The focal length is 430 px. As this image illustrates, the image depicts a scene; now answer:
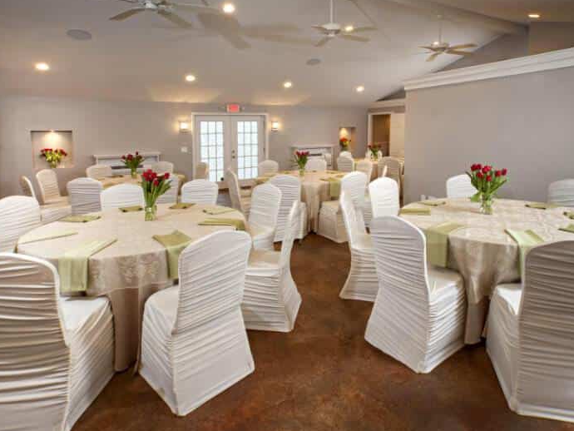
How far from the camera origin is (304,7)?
6607 mm

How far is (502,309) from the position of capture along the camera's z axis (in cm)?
259

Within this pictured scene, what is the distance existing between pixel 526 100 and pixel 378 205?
103 inches

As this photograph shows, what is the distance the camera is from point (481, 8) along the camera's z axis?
6433mm

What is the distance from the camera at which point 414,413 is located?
2335 millimetres

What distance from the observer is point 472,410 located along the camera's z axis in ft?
7.68

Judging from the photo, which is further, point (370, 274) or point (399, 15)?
point (399, 15)

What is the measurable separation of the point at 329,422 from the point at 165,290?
126 centimetres

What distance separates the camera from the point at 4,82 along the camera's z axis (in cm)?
747

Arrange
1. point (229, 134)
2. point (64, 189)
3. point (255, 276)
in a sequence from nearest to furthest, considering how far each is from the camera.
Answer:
point (255, 276), point (64, 189), point (229, 134)

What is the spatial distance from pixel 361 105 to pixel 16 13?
30.9 ft

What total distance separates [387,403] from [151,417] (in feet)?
4.29

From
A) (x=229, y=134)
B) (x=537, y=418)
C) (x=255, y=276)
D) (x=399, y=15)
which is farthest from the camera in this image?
(x=229, y=134)

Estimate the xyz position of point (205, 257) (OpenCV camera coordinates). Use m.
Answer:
(-0.41, 0.21, 2.15)

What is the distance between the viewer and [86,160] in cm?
885

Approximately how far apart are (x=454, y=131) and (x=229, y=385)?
5.17 m

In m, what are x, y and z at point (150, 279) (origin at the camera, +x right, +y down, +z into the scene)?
(-0.85, 0.40, 2.65)

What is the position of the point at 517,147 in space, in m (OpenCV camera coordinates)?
(2.99, -0.88, 5.49)

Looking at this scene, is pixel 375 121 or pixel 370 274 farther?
pixel 375 121

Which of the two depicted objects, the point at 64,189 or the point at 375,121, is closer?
the point at 64,189

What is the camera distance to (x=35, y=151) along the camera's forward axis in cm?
843

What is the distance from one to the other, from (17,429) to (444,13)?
770 centimetres

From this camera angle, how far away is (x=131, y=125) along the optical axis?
9.33 metres
